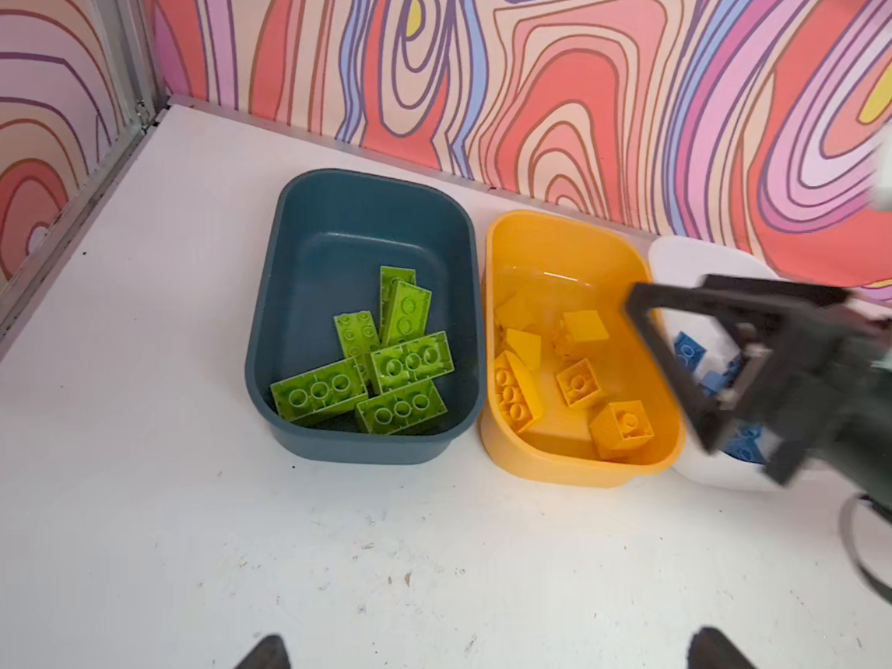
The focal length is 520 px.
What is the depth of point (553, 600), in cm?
38.5
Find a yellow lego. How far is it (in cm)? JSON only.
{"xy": [621, 429], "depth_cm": 43.3}
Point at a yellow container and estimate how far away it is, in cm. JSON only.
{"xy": [559, 267], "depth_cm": 54.6}
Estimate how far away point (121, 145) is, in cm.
55.2
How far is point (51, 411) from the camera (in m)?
0.360
